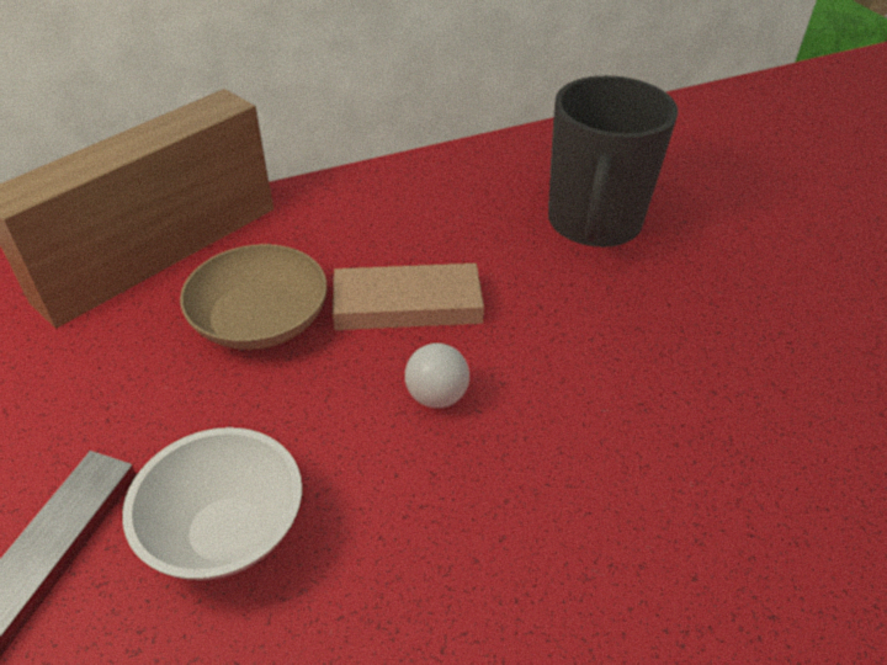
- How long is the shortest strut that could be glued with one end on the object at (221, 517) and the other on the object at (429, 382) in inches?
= 4
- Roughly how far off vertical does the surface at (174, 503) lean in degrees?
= 40
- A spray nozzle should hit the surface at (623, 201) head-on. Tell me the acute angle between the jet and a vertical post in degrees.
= 86
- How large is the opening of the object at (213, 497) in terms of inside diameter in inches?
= 3
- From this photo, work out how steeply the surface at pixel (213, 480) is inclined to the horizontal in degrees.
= 48
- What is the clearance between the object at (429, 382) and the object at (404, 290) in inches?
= 2
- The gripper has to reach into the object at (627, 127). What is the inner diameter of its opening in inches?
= 3
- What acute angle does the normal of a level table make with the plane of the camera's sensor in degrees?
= 45
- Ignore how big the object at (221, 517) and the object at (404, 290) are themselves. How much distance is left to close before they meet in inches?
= 5
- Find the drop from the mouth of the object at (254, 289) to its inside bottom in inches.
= 1
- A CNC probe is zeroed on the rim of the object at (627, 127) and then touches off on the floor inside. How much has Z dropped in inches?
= 4
